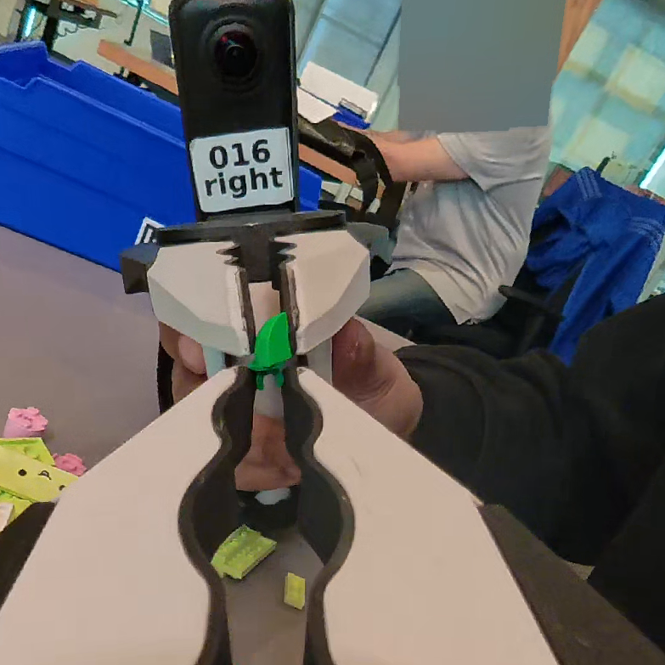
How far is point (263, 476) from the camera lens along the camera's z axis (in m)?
0.275

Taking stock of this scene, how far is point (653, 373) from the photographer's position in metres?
0.404

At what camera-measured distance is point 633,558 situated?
0.330 meters

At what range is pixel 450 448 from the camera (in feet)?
1.279

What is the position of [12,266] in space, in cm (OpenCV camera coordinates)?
(-20.3, -3.6, 43.0)

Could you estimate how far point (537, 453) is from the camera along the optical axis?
0.412m

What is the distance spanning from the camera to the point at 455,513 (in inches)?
3.64

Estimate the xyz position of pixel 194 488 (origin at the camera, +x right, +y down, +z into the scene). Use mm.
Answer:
(-20, 23, 94)

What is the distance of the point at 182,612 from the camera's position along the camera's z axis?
73 millimetres

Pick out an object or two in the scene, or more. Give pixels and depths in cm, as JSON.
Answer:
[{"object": "person", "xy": [458, 199], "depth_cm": 205.6}]

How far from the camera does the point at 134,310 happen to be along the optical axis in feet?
1.512
